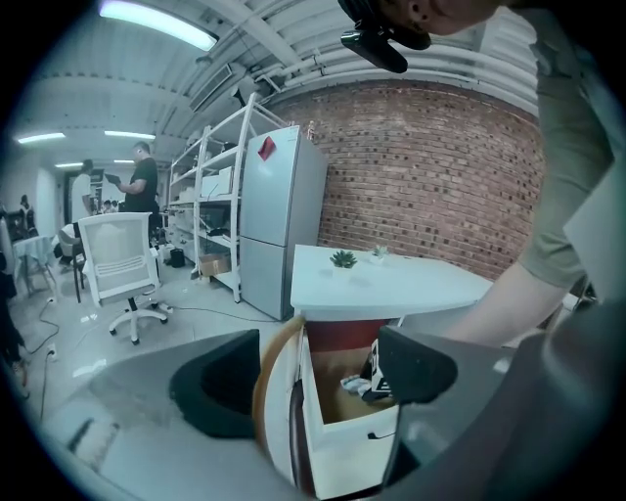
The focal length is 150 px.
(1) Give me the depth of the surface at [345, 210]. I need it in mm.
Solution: 1436 mm
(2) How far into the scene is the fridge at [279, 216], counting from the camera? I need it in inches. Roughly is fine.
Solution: 41 in
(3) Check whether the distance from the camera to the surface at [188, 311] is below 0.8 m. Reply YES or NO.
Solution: NO
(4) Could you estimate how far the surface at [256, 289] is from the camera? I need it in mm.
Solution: 1300 mm
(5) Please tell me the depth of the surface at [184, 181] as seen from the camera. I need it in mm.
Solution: 2107 mm
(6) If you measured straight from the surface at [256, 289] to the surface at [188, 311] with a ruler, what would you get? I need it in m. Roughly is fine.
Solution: 0.74 m
